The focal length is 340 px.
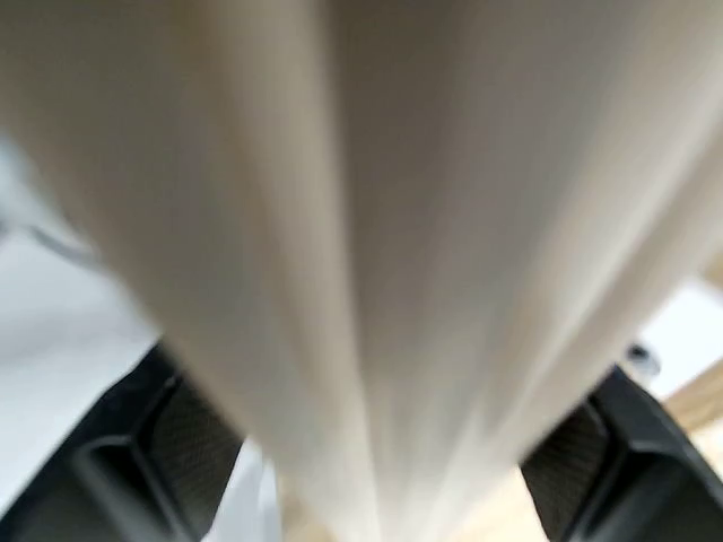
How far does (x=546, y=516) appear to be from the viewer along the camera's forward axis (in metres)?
0.067

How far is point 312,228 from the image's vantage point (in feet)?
0.266

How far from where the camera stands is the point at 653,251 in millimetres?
102

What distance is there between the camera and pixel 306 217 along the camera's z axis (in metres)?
0.081

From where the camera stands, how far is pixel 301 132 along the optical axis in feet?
0.259

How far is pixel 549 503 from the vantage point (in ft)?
0.221

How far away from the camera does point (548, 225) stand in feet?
0.278

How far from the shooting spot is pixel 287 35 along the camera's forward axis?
0.076 m
